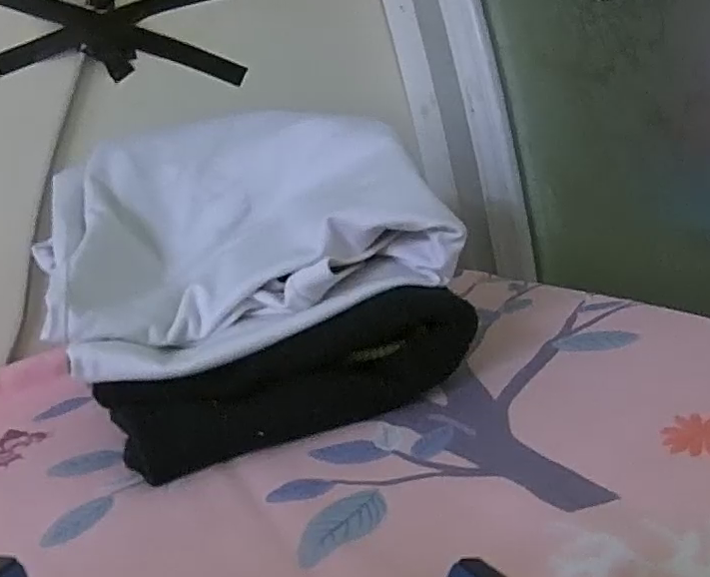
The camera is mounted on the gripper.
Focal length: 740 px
depth from camera for the spot at pixel [42, 250]
(in centimetres)
39.9 cm.

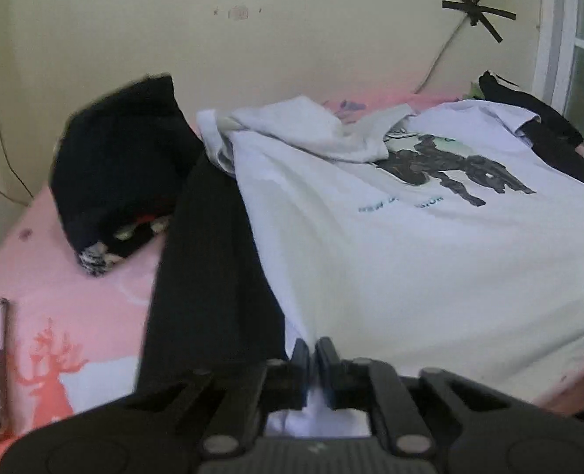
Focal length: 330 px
depth from camera for the spot at pixel [362, 228]
(in centimetres)
24.9 cm.

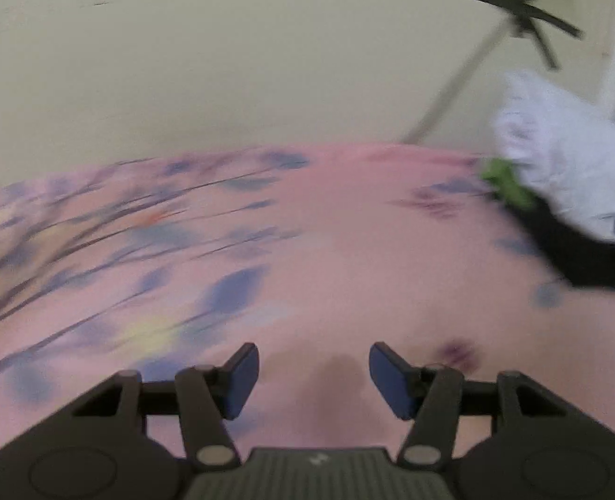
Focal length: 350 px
depth from camera for the spot at pixel [172, 403]
(in centimetres)
8.8 cm.

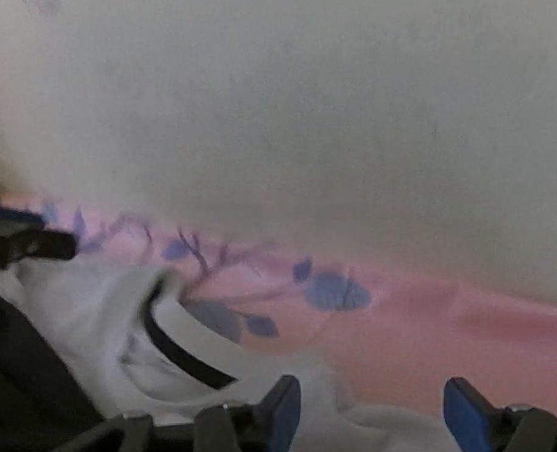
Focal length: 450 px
depth from camera for the spot at pixel [131, 427]
(in centimetres)
8.4 cm.

